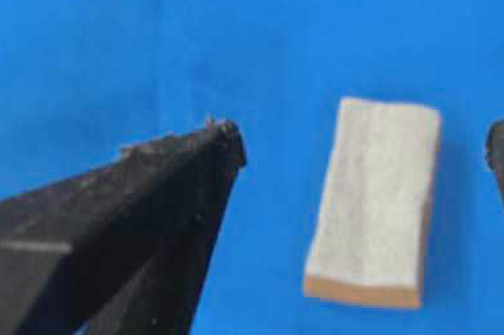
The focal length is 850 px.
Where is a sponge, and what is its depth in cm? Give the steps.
Position in the image: (374, 201)
Edge pixels: (361, 304), (384, 102)
Apparent span = √((384 - 361)² + (304 - 102)²) = 203 px
True span ≈ 11.0 cm
Distance from the camera = focal length · true span / apparent span = 850 · 11.0 / 203 = 46.1 cm
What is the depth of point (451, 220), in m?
0.45
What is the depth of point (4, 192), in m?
0.46
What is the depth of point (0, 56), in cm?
51.6
